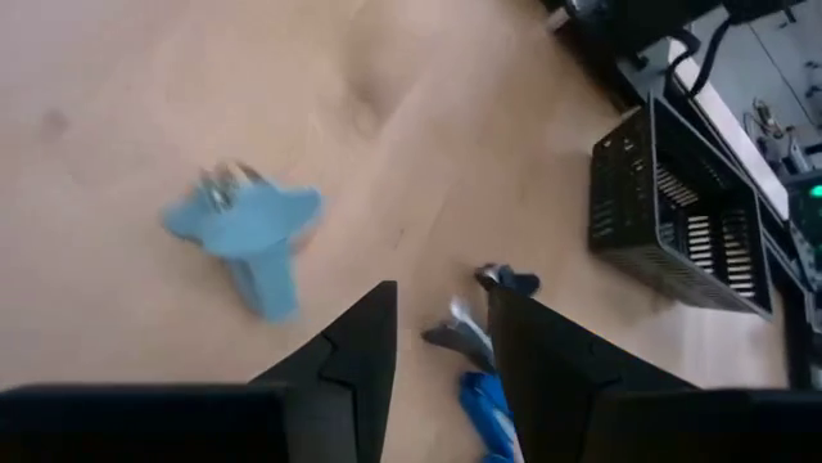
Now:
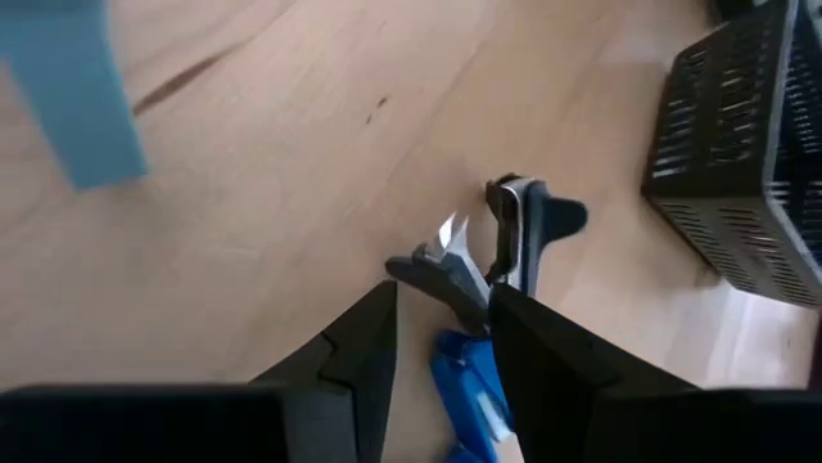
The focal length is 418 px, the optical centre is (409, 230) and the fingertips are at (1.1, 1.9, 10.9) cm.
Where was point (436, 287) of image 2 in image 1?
[455, 345]
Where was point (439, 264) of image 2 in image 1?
[455, 330]
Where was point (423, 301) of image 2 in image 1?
[447, 355]
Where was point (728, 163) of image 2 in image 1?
[637, 223]
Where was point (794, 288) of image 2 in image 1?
[721, 300]
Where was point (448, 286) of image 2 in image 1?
[464, 343]
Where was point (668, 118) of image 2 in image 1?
[596, 192]
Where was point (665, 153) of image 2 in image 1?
[598, 218]
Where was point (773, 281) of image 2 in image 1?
[705, 296]
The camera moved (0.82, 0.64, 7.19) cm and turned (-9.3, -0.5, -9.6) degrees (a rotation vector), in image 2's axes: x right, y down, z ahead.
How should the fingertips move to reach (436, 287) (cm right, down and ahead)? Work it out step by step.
Match in image 1: (455, 345)
Lens distortion: small
With the camera's turn undone = (455, 345) rotated by (9.3, 0.5, 9.6) degrees = (444, 281)
Shift in x = 444 - 436 = 8 px, too small to triangulate
Depth: about 11.7 cm
Right of the camera = (x - centre x) * depth / focal length = (436 - 409) * 11.7 / 418 = 0.8 cm
Down from the camera = (y - centre y) * depth / focal length = (287 - 230) * 11.7 / 418 = 1.6 cm
Offset = (right, down, depth) - fingertips = (0.8, 1.6, 11.7) - (1.1, 1.9, 10.9) = (-0.3, -0.3, 0.8) cm
Between the fingers? maybe
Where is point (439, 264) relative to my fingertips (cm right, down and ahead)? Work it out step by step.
Match in image 1: (455, 330)
Lens distortion: small
With the camera's turn undone = (455, 330) rotated by (9.3, 0.5, 9.6) degrees = (446, 267)
Shift in x = 446 - 439 = 7 px, too small to triangulate
Depth: about 10.7 cm
Right of the camera = (x - centre x) * depth / focal length = (439 - 409) * 10.7 / 418 = 0.8 cm
Down from the camera = (y - centre y) * depth / focal length = (264 - 230) * 10.7 / 418 = 0.9 cm
Offset = (right, down, depth) - fingertips = (0.8, 0.9, 10.7) - (1.1, 1.9, 10.9) = (-0.3, -1.0, -0.2) cm
Between the fingers? maybe
